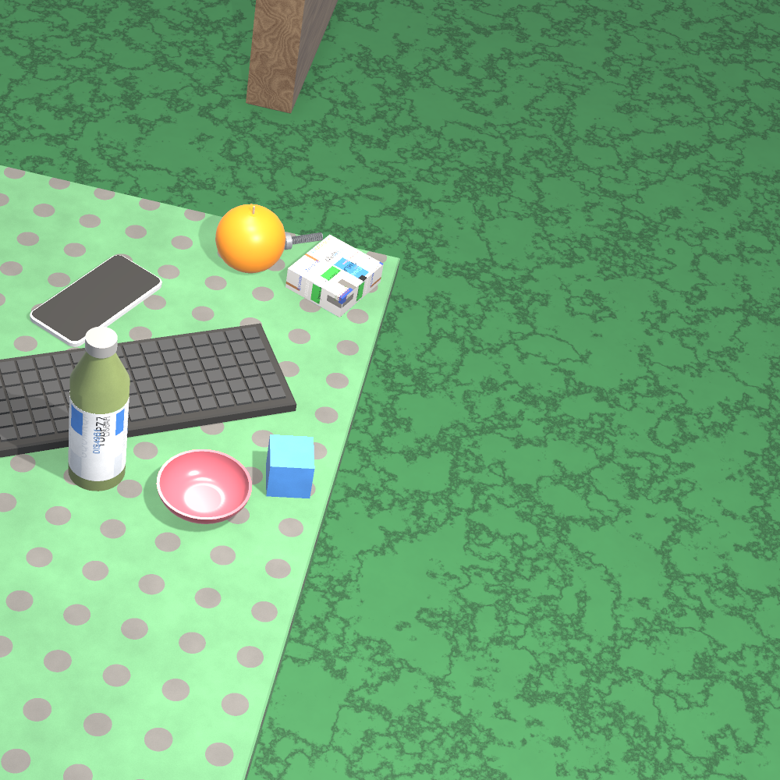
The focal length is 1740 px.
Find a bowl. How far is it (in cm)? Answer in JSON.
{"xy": [203, 486], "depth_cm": 175.8}
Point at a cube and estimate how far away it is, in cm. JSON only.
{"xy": [289, 466], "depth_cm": 173.8}
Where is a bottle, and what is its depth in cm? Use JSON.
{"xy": [98, 414], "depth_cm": 166.3}
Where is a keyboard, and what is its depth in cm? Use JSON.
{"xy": [158, 387], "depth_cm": 183.1}
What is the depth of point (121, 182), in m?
3.322
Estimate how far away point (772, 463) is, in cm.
302.0
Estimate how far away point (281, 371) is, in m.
1.881
